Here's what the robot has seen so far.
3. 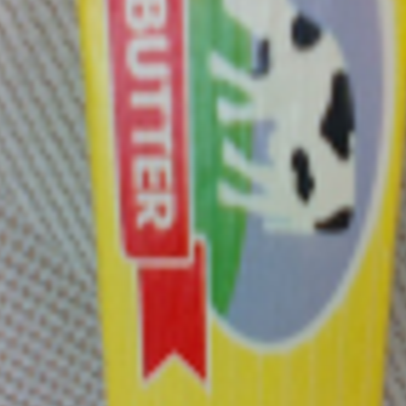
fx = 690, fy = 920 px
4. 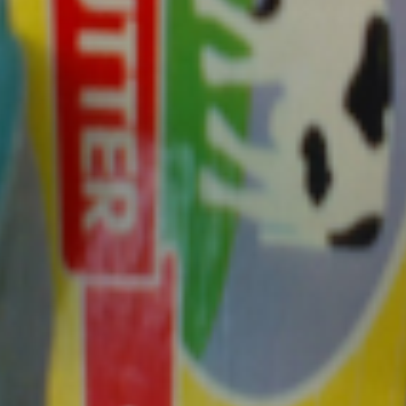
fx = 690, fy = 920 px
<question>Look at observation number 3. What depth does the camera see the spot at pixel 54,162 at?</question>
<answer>9 cm or so.</answer>
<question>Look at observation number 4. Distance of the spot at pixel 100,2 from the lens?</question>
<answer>Depth: 6 cm.</answer>
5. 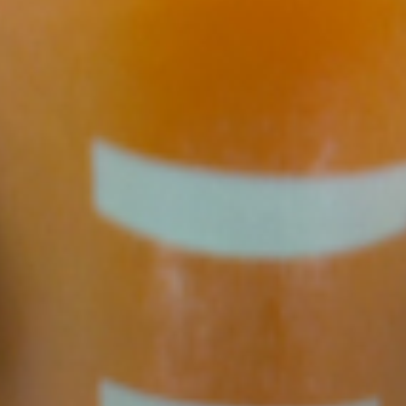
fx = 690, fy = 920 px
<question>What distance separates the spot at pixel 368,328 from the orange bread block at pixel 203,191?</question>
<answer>The distance is about 2 cm.</answer>
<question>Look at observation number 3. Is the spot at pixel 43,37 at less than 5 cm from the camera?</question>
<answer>no</answer>
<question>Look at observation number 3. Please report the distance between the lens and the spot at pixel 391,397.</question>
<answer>Somewhere near 10 cm.</answer>
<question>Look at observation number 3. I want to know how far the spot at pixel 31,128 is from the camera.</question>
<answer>8 cm, roughly.</answer>
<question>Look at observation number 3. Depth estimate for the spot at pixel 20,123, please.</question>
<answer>8 cm.</answer>
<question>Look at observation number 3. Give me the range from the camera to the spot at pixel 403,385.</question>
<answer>It's 10 cm away.</answer>
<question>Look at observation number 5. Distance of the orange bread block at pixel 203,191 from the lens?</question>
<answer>Depth: 6 cm.</answer>
